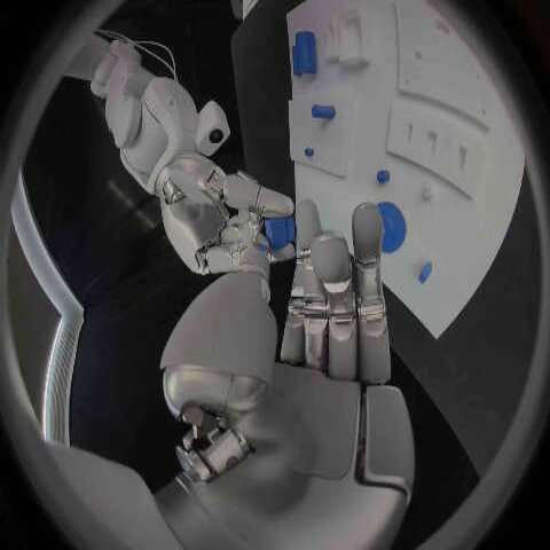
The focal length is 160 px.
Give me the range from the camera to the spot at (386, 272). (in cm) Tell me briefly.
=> 22.5cm, roughly.
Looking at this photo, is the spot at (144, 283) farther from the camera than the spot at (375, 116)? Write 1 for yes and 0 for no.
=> 1
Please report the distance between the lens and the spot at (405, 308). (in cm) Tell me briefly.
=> Approximately 21.5cm.
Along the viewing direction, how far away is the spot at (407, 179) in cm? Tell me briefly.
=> Looks like 14.4cm.
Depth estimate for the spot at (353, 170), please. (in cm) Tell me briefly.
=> 21.1cm.
